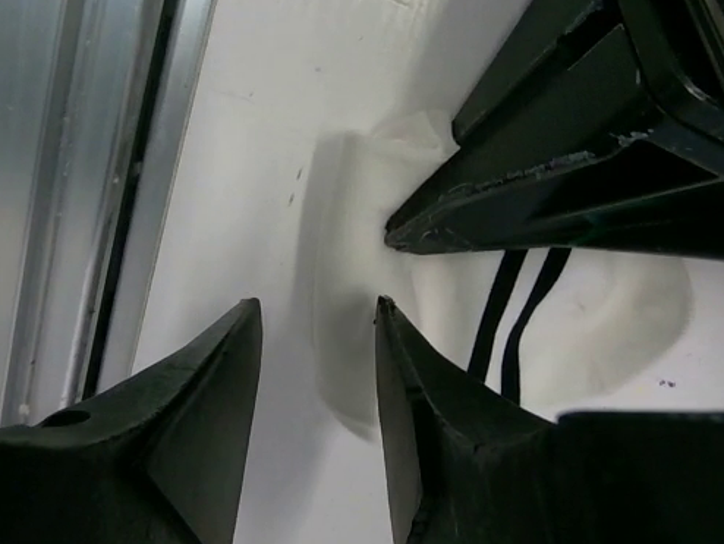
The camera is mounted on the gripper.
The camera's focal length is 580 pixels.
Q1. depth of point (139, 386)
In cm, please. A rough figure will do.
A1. Its depth is about 9 cm.

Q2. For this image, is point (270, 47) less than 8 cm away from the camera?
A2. no

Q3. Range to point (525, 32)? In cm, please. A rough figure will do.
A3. 13 cm, roughly.

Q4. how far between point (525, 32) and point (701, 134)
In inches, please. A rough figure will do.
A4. roughly 2 in

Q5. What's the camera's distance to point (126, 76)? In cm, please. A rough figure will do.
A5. Approximately 15 cm.

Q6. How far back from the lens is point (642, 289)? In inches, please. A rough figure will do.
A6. Depth: 8 in.

